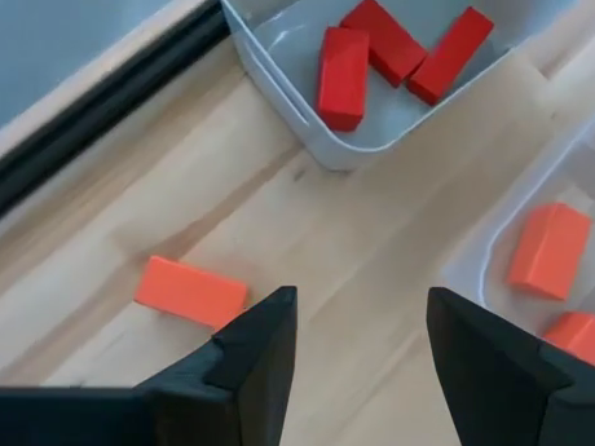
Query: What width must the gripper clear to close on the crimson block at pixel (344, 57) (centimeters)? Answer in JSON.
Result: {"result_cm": 3.0}
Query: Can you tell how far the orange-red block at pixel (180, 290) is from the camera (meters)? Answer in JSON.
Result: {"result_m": 0.246}
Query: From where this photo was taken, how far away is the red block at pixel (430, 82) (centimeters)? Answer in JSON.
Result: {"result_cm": 29.4}
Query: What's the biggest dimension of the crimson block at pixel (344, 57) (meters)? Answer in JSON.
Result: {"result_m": 0.066}
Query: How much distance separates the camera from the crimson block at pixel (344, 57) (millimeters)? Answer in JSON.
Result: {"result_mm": 274}
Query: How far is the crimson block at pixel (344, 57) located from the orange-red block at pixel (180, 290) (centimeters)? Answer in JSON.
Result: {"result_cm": 18.0}
